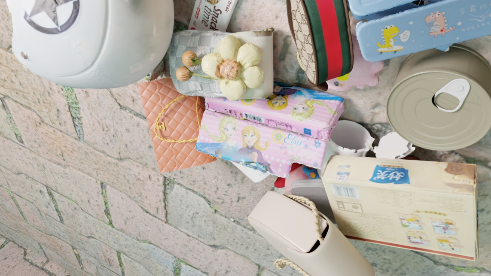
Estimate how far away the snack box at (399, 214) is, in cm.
59.3
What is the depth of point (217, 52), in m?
0.552
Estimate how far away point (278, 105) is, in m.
0.610
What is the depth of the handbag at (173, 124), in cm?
74.3
